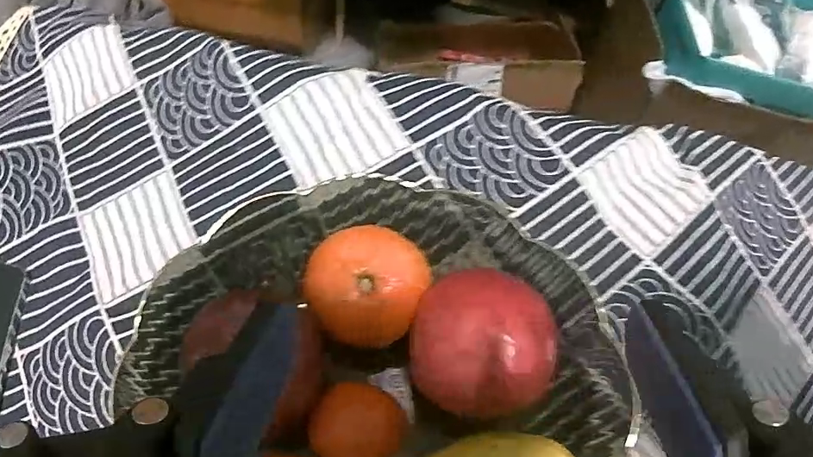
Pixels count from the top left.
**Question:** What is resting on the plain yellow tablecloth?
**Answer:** The tablecloth isn't plain yellow; it is dark blue and white with a pattern, and a bowl of fruit is resting on it.

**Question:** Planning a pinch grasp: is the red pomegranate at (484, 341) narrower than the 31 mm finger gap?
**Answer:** No.

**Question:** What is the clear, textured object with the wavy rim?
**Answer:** It is a bowl holding fruit.

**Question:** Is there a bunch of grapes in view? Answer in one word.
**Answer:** No

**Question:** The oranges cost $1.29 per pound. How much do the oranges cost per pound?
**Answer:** The oranges cost $1.29 per pound.

